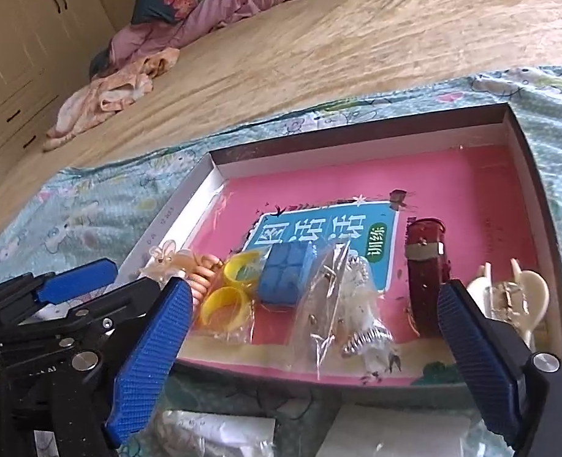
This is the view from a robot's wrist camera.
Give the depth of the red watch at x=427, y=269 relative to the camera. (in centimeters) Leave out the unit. 14.5
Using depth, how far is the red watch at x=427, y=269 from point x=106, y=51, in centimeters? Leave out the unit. 158.7
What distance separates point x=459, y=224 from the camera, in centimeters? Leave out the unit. 23.3
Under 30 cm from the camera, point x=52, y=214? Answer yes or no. no
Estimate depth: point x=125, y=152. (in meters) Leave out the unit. 0.628
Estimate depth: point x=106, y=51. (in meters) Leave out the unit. 1.313
